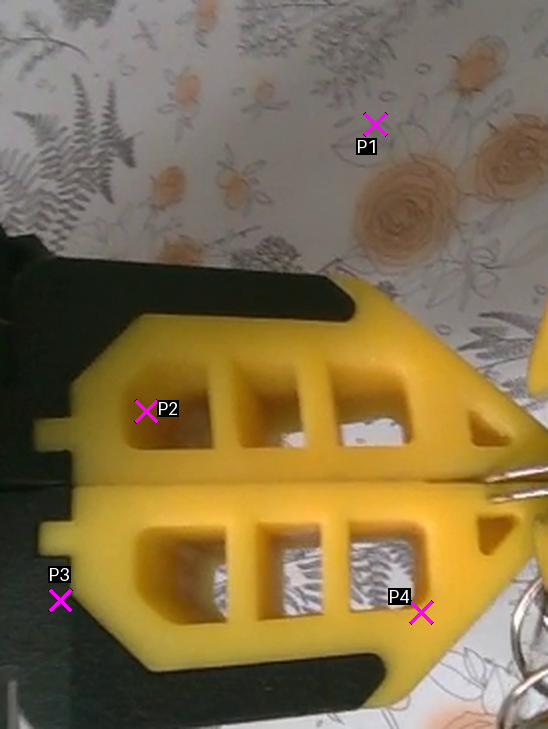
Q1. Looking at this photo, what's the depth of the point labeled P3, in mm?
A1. 80 mm

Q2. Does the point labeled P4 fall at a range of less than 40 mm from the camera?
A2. no

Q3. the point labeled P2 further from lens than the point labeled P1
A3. no

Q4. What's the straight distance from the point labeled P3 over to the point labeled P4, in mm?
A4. 40 mm

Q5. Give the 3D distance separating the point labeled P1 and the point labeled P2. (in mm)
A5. 240 mm

